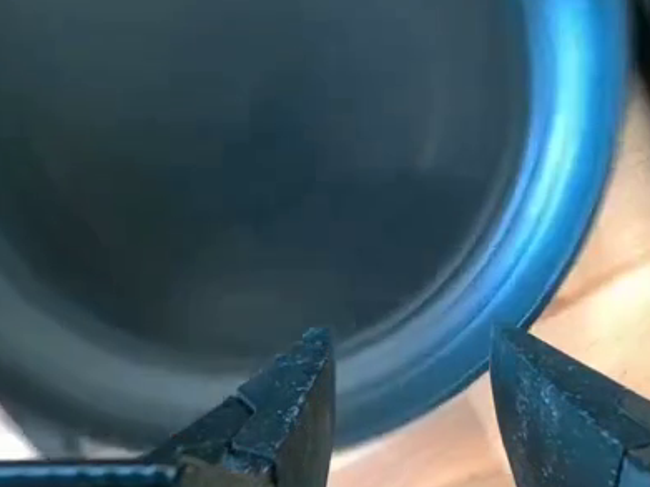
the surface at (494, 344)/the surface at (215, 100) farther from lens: The surface at (215, 100)
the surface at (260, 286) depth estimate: 159 mm
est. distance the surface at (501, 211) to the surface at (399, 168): 31 mm
